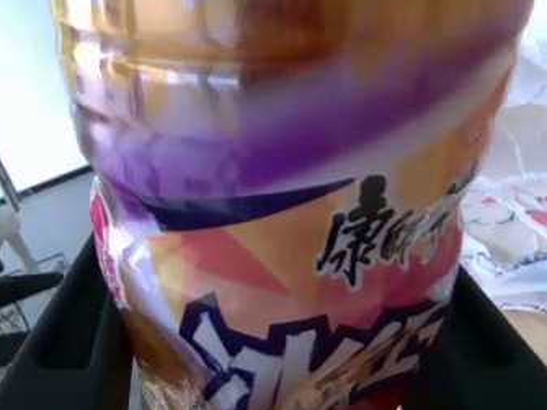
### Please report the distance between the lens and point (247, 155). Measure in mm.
63 millimetres.

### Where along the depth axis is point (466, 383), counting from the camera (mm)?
79 millimetres.

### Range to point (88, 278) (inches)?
3.7 inches.

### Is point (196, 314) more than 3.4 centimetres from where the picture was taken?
Yes.

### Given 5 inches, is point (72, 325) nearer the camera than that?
Yes.

